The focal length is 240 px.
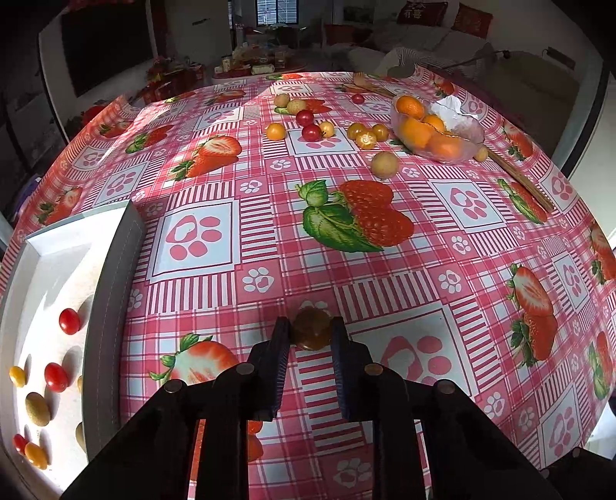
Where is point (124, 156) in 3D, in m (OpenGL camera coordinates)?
(-0.286, 0.163, -0.254)

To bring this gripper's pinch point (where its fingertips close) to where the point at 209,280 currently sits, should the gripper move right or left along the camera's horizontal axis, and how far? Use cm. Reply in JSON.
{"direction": "left", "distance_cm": 6.6}

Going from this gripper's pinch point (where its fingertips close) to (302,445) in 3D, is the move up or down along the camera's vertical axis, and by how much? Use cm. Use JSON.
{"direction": "down", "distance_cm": 5.7}

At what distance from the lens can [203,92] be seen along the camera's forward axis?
15.59 inches

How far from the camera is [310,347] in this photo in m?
0.117

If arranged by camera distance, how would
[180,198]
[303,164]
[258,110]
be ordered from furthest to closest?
[258,110]
[303,164]
[180,198]

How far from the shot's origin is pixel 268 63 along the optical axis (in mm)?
1240

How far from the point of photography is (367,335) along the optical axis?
127mm

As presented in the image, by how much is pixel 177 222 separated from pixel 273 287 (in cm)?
10.4

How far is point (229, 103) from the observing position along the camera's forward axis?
0.326 meters

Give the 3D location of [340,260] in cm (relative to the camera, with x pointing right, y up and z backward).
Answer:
(2.0, 0.1, -15.4)

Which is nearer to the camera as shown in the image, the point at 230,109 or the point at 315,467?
the point at 315,467

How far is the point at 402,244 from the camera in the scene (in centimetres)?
16.3

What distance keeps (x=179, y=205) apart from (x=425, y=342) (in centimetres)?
21.6

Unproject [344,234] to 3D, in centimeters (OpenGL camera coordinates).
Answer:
(2.4, 2.0, -16.6)

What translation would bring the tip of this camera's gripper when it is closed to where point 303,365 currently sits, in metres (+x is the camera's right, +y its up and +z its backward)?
(-0.003, -0.020, 0.013)

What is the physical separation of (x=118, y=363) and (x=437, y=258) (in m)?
0.234

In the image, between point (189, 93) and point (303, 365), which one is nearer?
point (303, 365)

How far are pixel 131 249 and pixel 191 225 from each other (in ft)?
0.175

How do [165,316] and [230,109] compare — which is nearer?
[165,316]

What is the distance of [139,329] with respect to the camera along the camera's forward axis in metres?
0.122

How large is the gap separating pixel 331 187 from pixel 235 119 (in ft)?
0.681

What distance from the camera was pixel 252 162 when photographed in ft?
0.710

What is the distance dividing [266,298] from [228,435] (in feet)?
0.311

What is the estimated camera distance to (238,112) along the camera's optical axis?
0.300 meters

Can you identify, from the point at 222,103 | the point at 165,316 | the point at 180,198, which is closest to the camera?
the point at 165,316

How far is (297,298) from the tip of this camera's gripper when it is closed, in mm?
18
